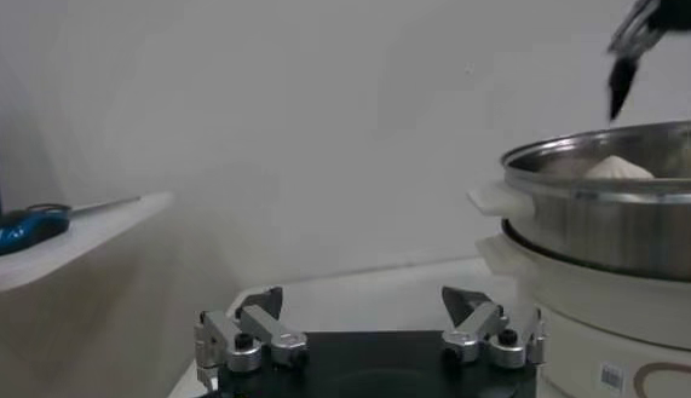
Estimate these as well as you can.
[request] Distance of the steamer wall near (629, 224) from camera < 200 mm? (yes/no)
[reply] No.
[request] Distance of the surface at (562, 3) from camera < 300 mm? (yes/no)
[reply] No.
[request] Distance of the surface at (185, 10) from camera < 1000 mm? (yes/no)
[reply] Yes.
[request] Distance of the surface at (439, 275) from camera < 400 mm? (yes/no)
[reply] No.
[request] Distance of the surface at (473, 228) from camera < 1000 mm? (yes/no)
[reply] Yes.
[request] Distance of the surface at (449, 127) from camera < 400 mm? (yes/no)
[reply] No.
